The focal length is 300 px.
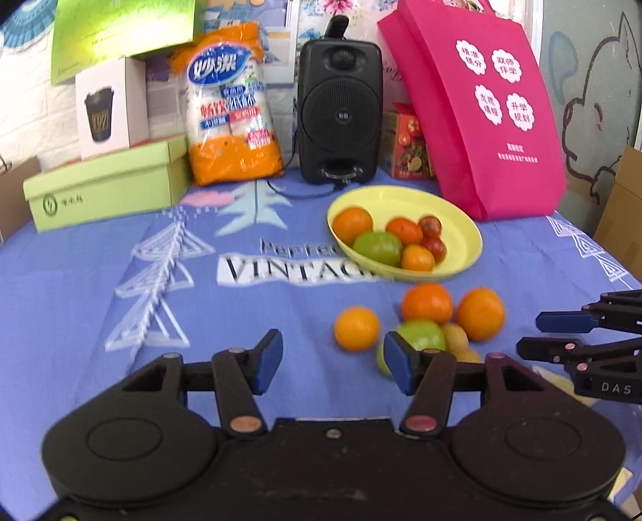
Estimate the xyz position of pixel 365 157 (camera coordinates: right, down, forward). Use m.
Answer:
(0.052, -0.164, 0.437)

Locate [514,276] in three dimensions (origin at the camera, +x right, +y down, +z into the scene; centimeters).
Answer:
(20.8, 1.3, 29.6)

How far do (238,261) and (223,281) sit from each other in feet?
0.101

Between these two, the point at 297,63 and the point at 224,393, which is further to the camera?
the point at 297,63

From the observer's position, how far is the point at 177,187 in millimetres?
378

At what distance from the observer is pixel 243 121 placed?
0.404 meters

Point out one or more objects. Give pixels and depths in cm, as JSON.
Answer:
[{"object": "yellow plate", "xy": [466, 225], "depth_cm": 35.3}, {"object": "blue tablecloth", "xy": [120, 321], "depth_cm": 20.3}, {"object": "green apple", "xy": [423, 335], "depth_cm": 18.3}]

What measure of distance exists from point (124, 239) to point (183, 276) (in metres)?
0.127

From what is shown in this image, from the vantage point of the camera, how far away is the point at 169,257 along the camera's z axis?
0.922ft

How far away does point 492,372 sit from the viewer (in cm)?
8.1

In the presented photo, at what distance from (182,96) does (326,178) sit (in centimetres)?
27.7

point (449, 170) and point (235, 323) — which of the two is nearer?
point (235, 323)

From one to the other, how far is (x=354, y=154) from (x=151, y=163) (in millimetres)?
291

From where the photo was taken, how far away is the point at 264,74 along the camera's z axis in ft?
1.429

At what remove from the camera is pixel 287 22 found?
0.386m

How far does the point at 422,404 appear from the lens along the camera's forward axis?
6.8cm

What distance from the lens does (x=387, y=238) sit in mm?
283

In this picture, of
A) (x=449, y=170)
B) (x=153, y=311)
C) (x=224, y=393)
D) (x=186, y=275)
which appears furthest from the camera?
(x=449, y=170)
